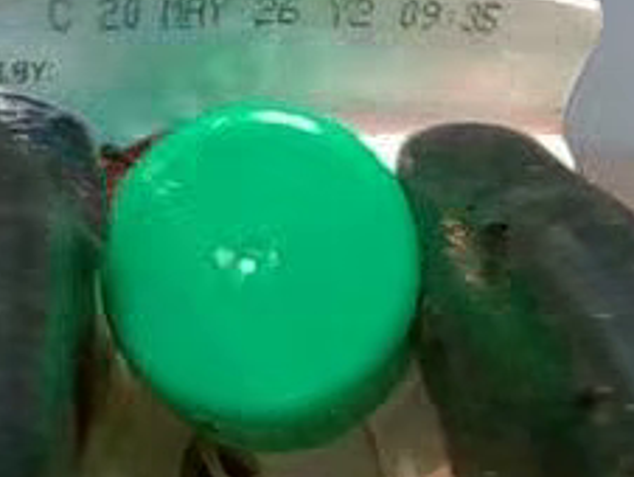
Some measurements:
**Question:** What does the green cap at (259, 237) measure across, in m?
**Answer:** I'd say 0.024 metres.

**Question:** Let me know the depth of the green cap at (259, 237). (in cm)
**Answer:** 8.9 centimetres or so.

